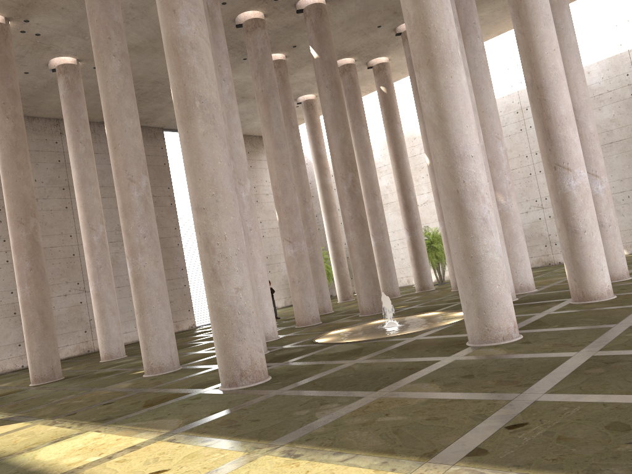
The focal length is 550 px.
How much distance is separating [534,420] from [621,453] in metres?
1.01

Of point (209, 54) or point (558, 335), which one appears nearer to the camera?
point (558, 335)

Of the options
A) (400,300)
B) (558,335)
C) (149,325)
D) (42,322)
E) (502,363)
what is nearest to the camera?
(502,363)

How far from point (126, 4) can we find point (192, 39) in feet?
28.6

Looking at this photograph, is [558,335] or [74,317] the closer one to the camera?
[558,335]

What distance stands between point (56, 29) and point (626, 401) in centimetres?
1809

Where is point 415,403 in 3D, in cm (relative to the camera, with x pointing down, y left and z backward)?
(181, -108, -597)

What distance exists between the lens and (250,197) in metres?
15.5

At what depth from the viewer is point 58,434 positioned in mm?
7780

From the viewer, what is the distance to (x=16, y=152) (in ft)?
50.4

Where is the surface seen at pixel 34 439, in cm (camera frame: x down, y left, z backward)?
(287, 399, -775)

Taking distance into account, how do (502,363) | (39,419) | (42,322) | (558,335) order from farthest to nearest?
1. (42,322)
2. (39,419)
3. (558,335)
4. (502,363)

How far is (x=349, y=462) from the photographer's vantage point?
452 centimetres

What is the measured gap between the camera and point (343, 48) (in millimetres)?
22533

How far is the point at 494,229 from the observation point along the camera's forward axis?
8.72 meters

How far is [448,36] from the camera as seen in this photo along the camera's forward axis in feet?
29.0

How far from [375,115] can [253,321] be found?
78.0 ft

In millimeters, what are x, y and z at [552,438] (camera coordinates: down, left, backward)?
(1557, -1825, -4230)

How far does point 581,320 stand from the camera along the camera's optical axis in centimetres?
928

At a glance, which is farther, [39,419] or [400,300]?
[400,300]

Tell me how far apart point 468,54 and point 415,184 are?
546 inches

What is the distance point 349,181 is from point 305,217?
435 centimetres

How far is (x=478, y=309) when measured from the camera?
28.2 feet
